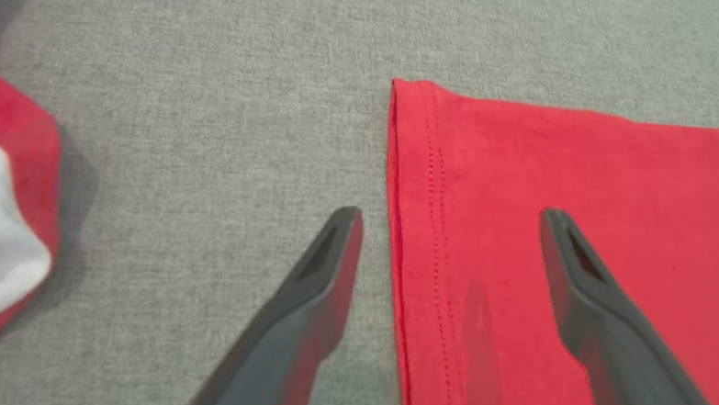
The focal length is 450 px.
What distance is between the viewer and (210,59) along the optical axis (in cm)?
18.2

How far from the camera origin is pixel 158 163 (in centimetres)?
16.5

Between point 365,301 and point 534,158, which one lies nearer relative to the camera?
point 365,301

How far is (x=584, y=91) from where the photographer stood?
7.87 inches

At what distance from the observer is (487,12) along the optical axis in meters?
0.212

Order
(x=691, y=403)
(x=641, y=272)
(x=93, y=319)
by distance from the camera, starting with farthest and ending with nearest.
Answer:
(x=641, y=272) > (x=93, y=319) > (x=691, y=403)

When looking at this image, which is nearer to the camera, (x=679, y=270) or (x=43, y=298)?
(x=43, y=298)

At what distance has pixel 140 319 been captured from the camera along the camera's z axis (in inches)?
5.81

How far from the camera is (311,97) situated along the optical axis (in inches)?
7.11

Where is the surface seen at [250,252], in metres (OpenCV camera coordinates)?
(-0.036, 0.017, 0.157)

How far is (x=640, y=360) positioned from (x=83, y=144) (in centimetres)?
17.5

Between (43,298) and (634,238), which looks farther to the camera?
(634,238)

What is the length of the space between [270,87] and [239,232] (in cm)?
5.9

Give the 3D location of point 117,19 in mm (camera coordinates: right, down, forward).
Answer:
(-91, -70, 185)

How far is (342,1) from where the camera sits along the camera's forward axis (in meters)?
0.202

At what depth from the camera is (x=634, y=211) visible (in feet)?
0.585

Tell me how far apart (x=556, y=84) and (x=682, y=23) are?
0.378ft

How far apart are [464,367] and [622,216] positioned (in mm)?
96

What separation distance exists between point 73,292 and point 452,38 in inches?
6.80

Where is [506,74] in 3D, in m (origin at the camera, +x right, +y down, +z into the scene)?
(0.067, -0.059, 0.197)

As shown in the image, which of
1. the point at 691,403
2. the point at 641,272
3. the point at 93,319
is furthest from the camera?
the point at 641,272

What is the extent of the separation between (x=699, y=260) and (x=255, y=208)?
0.185 m

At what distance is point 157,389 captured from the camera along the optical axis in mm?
142
